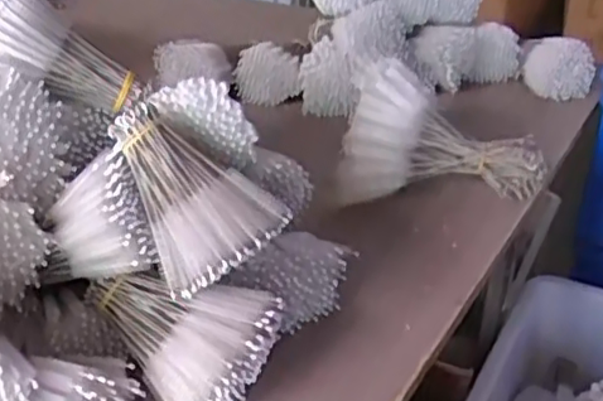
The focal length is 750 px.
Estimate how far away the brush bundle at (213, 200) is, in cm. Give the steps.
Opposite edges: (127, 110), (239, 265)
Real span ≈ 14.4 cm
Span in the image = √((239 − 127)² + (265 − 110)²) = 191 px
Depth = focal length × real span ÷ span in the image = 750 × 14.4 ÷ 191 = 56.5 cm
